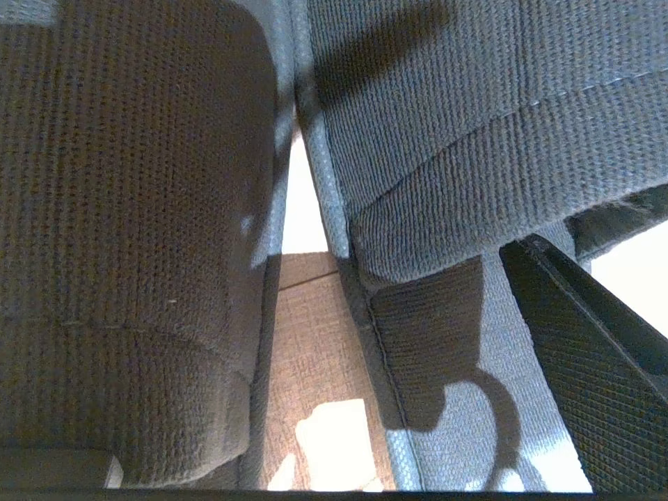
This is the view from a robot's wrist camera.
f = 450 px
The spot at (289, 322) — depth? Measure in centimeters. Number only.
14.6

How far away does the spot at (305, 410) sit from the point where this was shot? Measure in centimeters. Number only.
15.2

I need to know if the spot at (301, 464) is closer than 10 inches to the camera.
Yes

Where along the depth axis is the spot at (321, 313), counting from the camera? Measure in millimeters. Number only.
148

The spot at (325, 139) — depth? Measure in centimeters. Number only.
13.3

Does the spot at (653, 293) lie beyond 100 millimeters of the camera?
Yes

